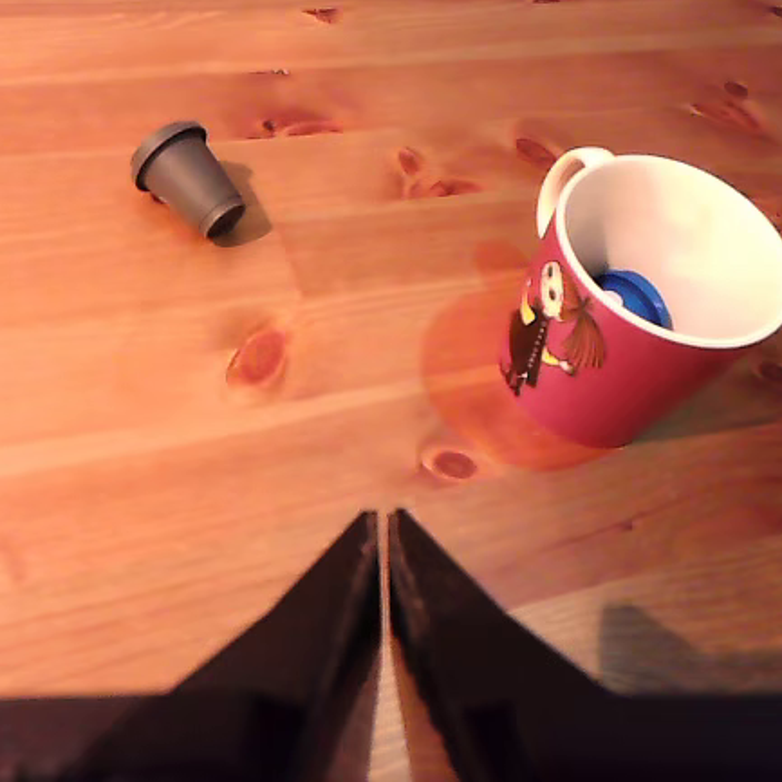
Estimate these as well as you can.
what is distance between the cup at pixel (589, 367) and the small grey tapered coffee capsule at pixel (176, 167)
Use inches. 6.8 inches
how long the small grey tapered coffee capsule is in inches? 1.8 inches
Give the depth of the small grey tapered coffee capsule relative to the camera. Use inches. 12.6 inches
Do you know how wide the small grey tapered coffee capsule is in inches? 1.1 inches
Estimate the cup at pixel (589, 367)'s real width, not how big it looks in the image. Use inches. 3.1 inches
